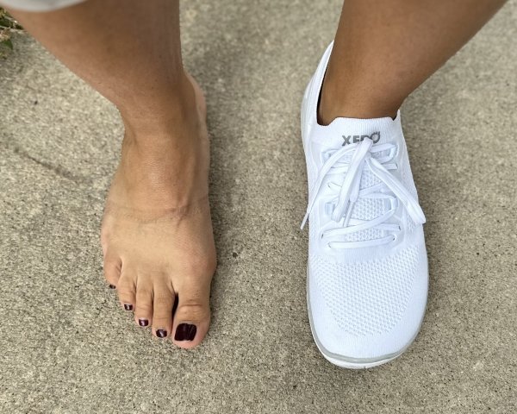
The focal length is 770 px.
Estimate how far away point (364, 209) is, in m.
0.60
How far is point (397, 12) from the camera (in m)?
0.49
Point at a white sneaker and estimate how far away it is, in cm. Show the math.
Position in the image: (361, 235)
Endpoints: (330, 47), (374, 365)
Apparent size = sqrt((374 - 330)^2 + (365 - 47)^2) = 321 px
Physical size: about 25.0 cm
Distance from the camera = focal length * physical size / apparent size = 770 * 25.0 / 321 = 60.0 cm
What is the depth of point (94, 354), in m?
0.61
